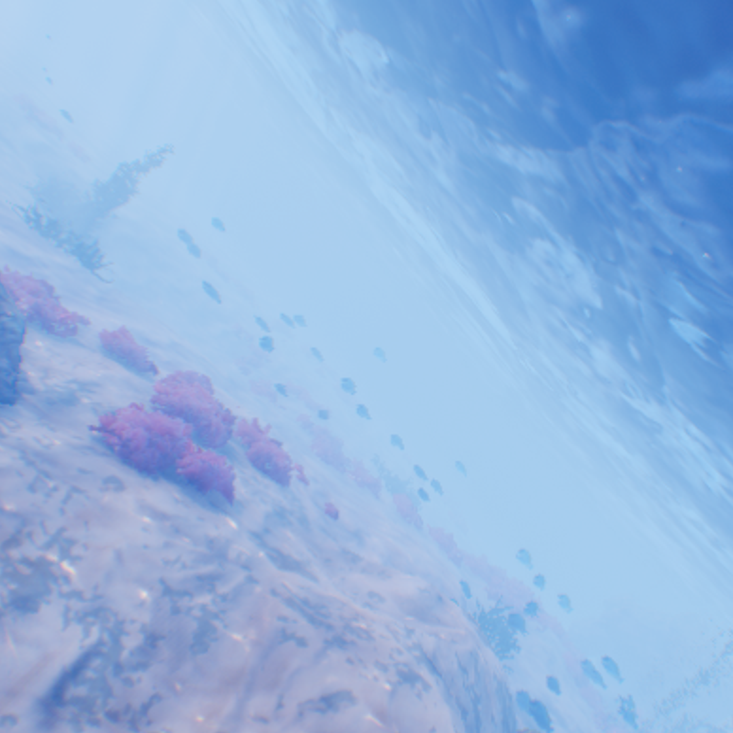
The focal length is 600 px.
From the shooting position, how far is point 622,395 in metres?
27.6

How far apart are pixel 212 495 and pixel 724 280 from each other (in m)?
12.1

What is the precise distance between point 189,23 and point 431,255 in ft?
150

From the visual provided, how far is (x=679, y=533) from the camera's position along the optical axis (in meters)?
40.6

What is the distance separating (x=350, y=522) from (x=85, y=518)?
380 inches

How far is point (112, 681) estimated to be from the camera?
22.4 feet

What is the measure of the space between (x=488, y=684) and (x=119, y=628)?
23.4ft

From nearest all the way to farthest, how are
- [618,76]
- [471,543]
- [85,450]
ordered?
[85,450]
[618,76]
[471,543]

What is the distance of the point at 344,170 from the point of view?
51.9m

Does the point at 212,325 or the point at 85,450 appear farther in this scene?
the point at 212,325

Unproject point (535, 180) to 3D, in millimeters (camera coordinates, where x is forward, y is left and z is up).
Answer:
(18616, -5426, 5852)

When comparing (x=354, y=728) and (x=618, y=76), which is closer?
(x=354, y=728)

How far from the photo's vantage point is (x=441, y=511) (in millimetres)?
50374

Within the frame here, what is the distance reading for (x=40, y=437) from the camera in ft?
31.2

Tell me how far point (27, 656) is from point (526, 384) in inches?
1910

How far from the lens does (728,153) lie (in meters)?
10.2

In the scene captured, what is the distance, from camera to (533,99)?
15.1 metres

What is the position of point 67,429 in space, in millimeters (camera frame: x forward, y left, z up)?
(10542, 4702, -1042)

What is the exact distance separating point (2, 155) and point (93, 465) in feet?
75.5

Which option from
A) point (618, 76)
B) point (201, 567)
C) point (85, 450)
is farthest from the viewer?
point (618, 76)

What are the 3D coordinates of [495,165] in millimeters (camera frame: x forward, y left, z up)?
(20694, -4608, 6959)

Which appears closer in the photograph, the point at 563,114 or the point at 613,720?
the point at 563,114

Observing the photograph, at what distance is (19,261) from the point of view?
18.1m
